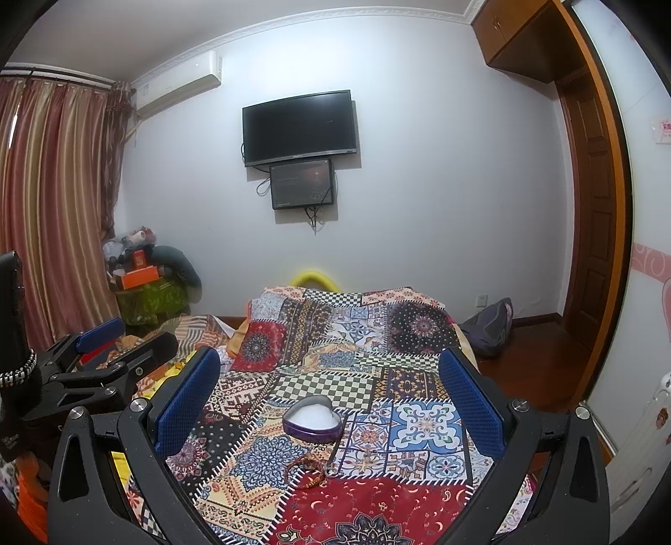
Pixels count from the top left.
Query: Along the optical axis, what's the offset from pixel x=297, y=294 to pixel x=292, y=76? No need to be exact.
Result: ~0.3 m
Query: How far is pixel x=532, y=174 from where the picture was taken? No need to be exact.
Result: ~1.3 m
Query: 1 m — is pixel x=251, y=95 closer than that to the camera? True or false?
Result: false
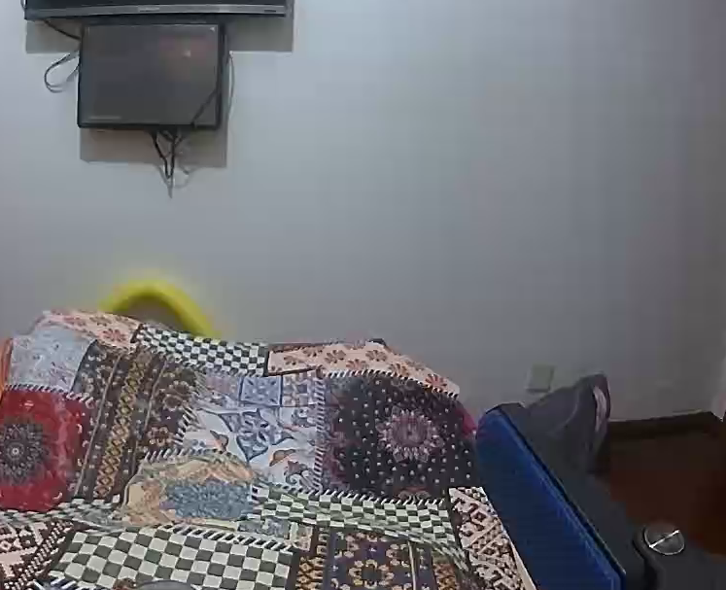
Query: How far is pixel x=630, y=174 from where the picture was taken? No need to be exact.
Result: ~1.8 m
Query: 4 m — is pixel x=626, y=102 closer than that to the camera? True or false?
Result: true
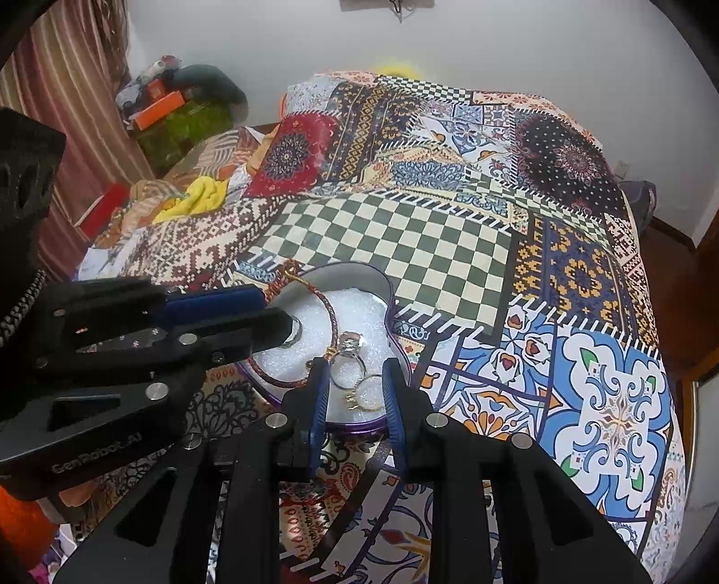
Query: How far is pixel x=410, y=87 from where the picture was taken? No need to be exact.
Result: ~0.6 m
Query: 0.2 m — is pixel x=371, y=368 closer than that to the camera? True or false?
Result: true
